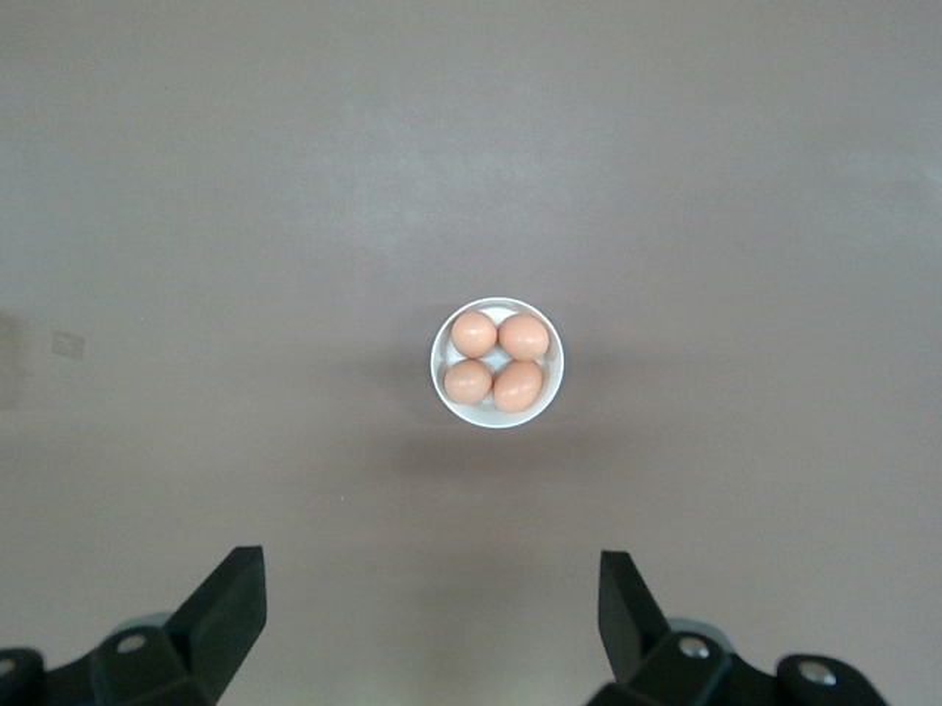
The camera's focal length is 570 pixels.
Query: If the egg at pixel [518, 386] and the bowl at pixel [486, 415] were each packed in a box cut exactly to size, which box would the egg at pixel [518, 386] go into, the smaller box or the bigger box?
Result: the smaller box
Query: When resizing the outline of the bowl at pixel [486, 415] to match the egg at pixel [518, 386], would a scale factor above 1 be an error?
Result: yes
